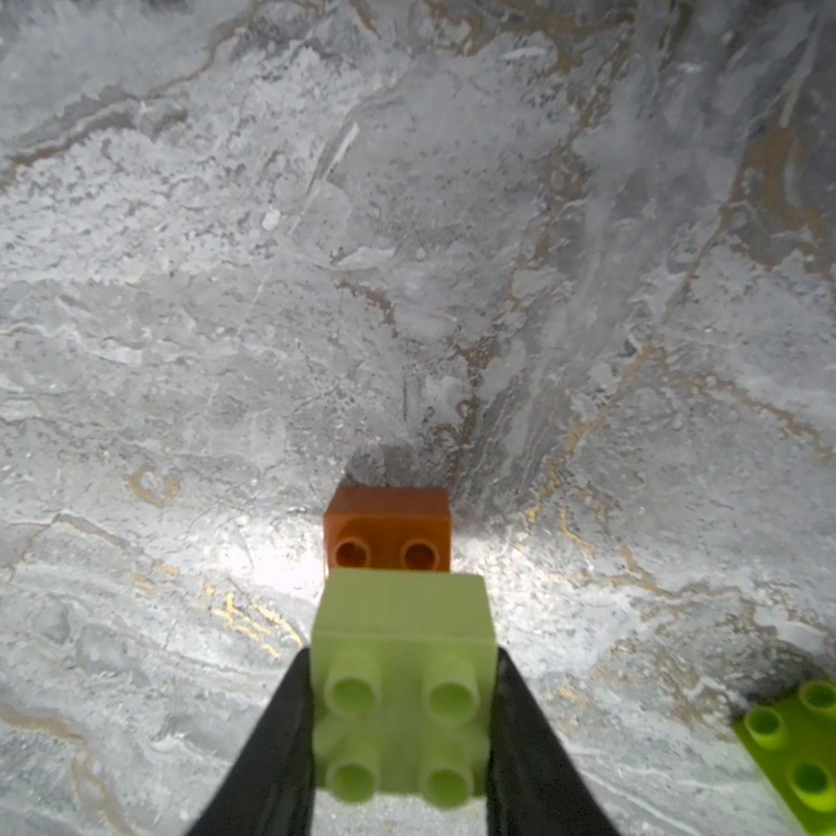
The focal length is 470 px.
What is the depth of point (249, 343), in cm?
12.6
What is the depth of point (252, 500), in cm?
13.3
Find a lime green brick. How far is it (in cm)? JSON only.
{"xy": [404, 694], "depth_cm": 8.1}
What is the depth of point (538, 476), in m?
0.129
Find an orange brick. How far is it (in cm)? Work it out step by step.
Location: (386, 526)
Edge pixels: (322, 525), (451, 530)
Span in the image = √((451 - 322)² + (530 - 525)²) = 129 px
Physical span ≈ 3.1 cm
Distance = focal length × physical span / span in the image = 470 × 3.1 / 129 = 11.3 cm
